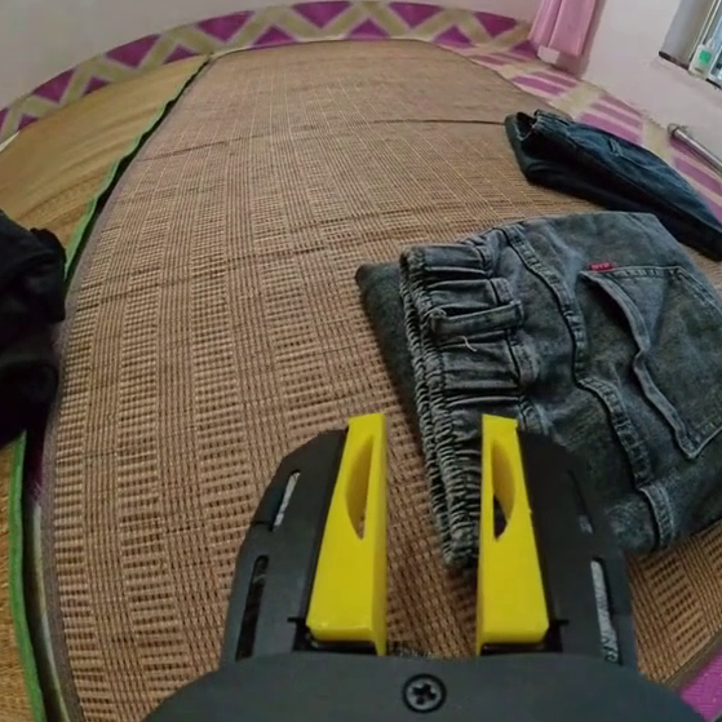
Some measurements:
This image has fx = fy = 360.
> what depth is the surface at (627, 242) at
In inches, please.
9.3 in.
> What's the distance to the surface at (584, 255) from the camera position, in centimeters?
23.2 cm.
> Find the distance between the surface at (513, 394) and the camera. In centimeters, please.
17.4 cm.
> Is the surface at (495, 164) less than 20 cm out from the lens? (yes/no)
No.
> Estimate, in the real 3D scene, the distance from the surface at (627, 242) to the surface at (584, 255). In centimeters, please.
5.1 cm.
